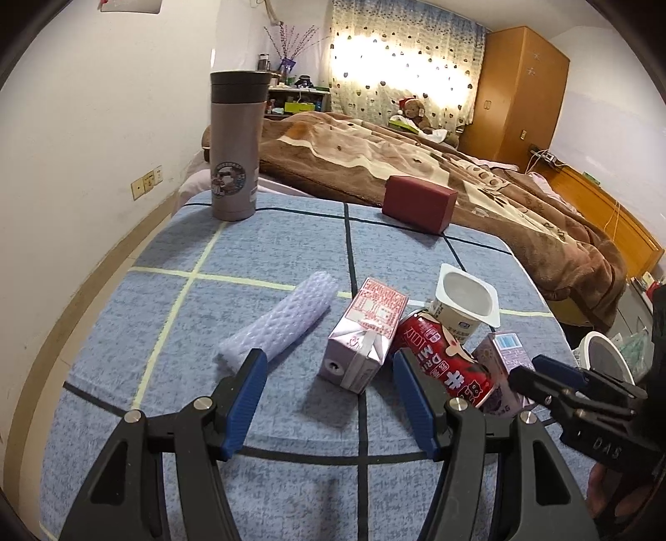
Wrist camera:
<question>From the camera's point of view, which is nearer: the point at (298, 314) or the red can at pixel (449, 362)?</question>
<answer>the red can at pixel (449, 362)</answer>
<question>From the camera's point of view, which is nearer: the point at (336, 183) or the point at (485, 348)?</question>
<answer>the point at (485, 348)</answer>
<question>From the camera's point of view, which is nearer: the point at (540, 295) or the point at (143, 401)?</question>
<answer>the point at (143, 401)</answer>
